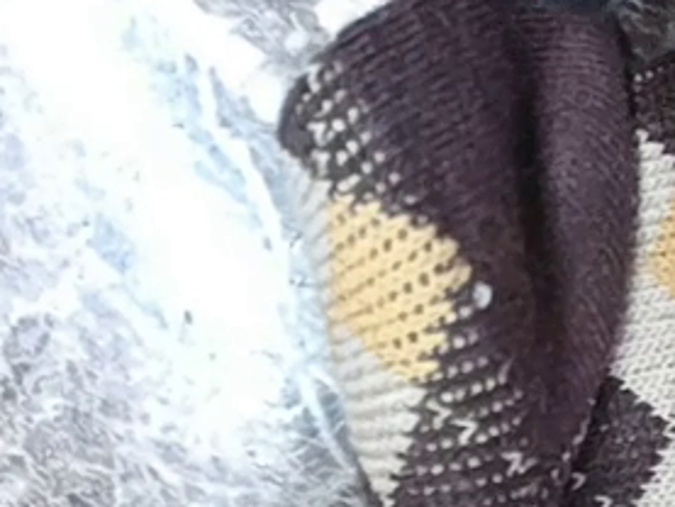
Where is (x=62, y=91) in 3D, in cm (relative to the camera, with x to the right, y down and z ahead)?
(-3.7, -2.2, 10.8)

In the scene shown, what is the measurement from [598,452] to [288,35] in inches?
2.48

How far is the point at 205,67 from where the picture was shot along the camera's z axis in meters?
0.10

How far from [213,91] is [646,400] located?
2.55 inches

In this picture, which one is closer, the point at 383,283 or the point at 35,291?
the point at 383,283

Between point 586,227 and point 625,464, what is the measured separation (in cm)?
2.9

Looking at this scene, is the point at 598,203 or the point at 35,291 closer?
the point at 598,203

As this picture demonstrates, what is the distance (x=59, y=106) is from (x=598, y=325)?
74mm

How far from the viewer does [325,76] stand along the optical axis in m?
0.07

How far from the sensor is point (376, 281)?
7.5 centimetres

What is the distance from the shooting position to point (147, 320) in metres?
0.11

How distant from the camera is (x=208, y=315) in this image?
107 mm

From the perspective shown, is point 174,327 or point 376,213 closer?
point 376,213

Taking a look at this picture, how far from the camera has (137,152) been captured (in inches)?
4.20

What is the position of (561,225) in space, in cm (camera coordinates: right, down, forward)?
(2.3, -0.3, 8.3)

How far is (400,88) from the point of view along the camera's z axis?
0.07 meters

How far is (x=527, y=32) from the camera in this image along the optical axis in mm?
83

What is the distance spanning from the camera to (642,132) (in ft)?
0.28

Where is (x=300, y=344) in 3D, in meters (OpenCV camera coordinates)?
(-0.005, 0.011, 0.105)

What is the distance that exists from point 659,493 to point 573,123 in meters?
0.04

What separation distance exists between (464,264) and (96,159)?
0.186ft
